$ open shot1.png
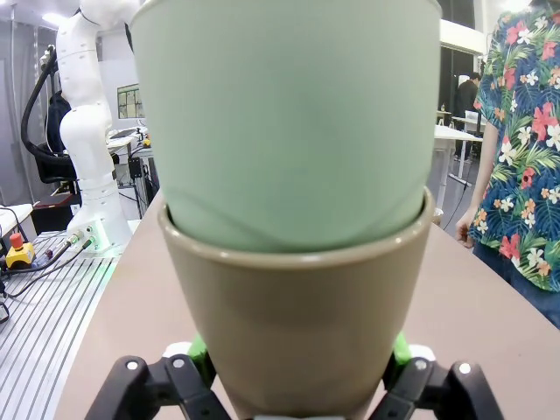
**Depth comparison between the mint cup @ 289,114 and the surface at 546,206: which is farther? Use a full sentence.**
Comparing the mint cup @ 289,114 with the surface at 546,206, the object at greater depth is the surface at 546,206.

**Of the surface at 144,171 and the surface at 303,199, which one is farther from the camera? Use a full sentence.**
Between the surface at 303,199 and the surface at 144,171, the one lying at greater depth is the surface at 144,171.

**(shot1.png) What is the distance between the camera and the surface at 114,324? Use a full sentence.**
The estimated depth of the surface at 114,324 from the camera is 34.6cm.

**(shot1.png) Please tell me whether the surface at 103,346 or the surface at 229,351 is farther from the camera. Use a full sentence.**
From the camera's viewpoint, the farther of the surface at 103,346 and the surface at 229,351 is the surface at 103,346.

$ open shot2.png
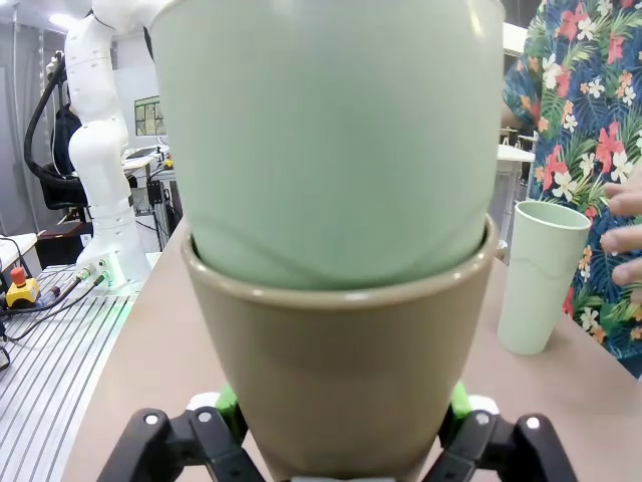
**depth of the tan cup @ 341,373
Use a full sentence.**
From the lens, the tan cup @ 341,373 is about 7.1cm away.

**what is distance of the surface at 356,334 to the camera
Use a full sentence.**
The range from the camera to the surface at 356,334 is 6.6cm.

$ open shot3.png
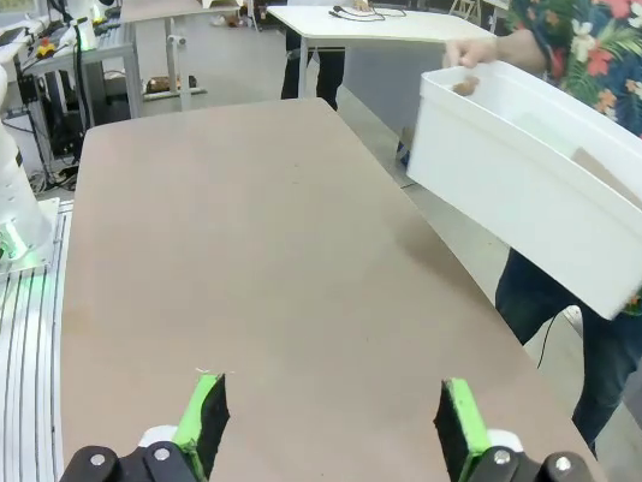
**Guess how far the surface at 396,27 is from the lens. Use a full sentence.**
The image puts the surface at 396,27 at a depth of 187.7cm.

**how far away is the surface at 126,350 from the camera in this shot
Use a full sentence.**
The range from the camera to the surface at 126,350 is 49.8cm.

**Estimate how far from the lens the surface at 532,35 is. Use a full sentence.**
The image puts the surface at 532,35 at a depth of 59.7cm.

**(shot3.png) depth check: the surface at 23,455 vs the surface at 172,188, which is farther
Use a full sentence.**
Of the surface at 23,455 and the surface at 172,188, the one with the larger depth is the surface at 172,188.

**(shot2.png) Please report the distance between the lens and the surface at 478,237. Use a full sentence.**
As far as I can tell, the surface at 478,237 is 7.4cm from the camera.

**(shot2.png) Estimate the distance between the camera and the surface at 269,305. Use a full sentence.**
The distance from the camera to the surface at 269,305 comes out to 6.6cm.

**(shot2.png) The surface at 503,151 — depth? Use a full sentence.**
The camera sees the surface at 503,151 at a depth of 203.1cm.

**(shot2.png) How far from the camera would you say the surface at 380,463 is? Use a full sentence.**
The camera is separated from the surface at 380,463 by 9.1cm.

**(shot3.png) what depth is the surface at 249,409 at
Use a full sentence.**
The distance from the camera to the surface at 249,409 comes out to 45.8cm.

